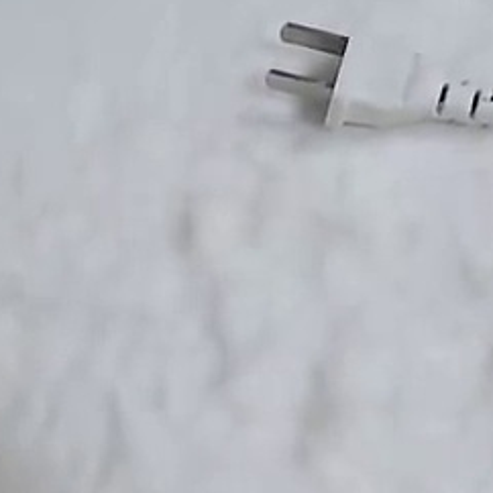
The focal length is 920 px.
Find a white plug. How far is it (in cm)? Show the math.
Pixel: (384, 84)
Edges: (379, 125), (397, 48)
Size in the image = sqrt((397 - 379)^2 + (125 - 48)^2) = 79 px
Actual size ≈ 1.7 cm
Depth = focal length * actual size / size in the image = 920 * 1.7 / 79 = 19.8 cm
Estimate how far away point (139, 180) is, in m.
0.215
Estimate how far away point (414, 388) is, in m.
0.189
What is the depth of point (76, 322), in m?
0.207
